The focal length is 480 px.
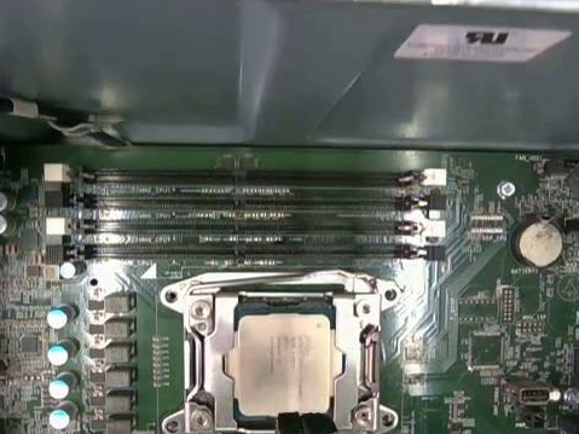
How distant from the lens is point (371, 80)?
12.4 cm

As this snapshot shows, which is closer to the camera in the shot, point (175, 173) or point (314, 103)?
point (314, 103)

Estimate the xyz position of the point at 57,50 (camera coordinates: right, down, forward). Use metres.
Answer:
(-0.054, -0.038, 0.111)

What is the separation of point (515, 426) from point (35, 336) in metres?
0.215

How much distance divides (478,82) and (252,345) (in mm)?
127

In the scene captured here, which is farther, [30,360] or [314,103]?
[30,360]

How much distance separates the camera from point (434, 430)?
0.211 metres

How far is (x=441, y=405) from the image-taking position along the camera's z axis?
21.2 centimetres

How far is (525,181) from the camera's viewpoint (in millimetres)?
218

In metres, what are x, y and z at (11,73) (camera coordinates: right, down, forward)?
(-0.073, -0.038, 0.126)

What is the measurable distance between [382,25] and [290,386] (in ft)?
0.489

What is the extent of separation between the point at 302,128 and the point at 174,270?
0.079 m

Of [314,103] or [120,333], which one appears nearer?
[314,103]

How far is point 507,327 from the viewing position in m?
0.216

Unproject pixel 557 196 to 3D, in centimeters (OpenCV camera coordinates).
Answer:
(12.1, -0.9, 22.0)

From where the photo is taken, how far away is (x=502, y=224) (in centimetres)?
21.7

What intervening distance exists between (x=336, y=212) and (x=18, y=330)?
14.1cm

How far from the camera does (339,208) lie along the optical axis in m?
0.206

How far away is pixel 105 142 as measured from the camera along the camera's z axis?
0.639 ft

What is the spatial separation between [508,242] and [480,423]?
8.3 cm

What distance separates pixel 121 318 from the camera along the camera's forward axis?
19.4cm
